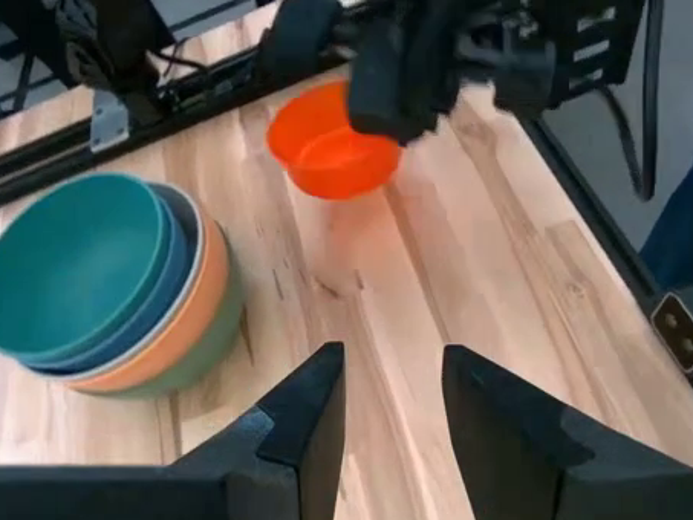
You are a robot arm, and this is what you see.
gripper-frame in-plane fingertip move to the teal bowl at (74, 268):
9.2 in to the left, then 2.7 in down
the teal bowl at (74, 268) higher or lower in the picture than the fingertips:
higher
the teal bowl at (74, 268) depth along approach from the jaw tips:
10.8 in
